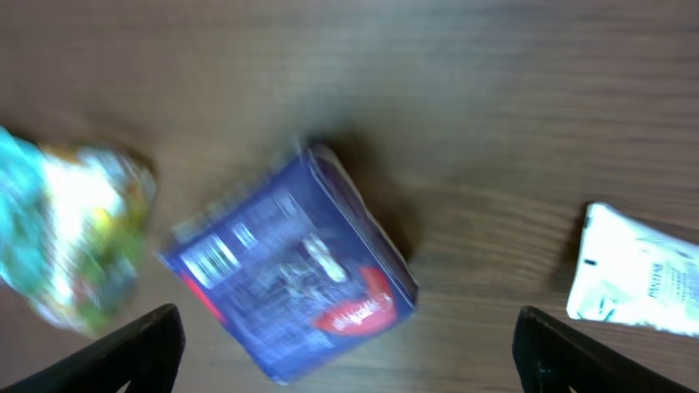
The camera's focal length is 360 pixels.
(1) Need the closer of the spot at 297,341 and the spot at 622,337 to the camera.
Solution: the spot at 297,341
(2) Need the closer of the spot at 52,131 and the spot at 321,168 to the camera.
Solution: the spot at 321,168
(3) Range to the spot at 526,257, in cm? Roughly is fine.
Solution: 27 cm
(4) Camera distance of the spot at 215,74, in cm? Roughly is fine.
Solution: 25 cm
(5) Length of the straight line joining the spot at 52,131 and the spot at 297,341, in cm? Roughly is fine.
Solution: 25 cm
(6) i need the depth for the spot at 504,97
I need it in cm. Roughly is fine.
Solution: 24 cm
